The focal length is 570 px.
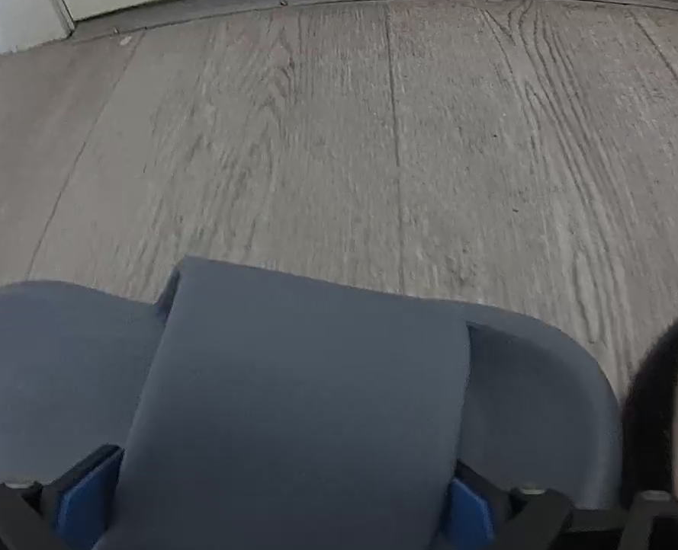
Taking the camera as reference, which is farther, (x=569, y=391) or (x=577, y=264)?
(x=577, y=264)

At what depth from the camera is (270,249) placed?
26.8 cm

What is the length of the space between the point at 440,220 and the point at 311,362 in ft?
0.520

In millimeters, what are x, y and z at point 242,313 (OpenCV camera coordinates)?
(-23, 9, 133)

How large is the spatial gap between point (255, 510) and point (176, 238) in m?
0.189

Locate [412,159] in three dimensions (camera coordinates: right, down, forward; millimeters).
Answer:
(39, -61, 295)

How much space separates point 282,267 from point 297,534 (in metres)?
0.159

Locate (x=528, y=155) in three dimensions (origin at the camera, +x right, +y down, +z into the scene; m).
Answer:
(0.102, -0.065, 0.290)

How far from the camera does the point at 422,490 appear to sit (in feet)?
0.376

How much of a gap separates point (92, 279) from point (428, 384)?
205 mm

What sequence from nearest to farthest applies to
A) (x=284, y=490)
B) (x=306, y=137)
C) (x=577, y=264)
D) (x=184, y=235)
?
(x=284, y=490)
(x=577, y=264)
(x=184, y=235)
(x=306, y=137)

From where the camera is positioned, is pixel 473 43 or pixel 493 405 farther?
pixel 473 43

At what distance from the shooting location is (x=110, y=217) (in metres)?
0.295

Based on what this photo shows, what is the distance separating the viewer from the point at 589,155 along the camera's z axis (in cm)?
28.6

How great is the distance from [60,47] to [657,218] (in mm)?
476

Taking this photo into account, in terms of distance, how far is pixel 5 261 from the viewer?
0.935 feet

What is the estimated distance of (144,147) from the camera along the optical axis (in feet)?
1.079

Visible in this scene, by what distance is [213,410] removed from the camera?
4.75 inches

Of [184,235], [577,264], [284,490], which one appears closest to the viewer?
[284,490]

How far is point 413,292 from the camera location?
24.5cm

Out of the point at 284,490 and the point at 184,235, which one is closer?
the point at 284,490

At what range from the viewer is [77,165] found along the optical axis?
1.073ft

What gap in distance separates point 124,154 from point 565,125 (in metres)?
0.261
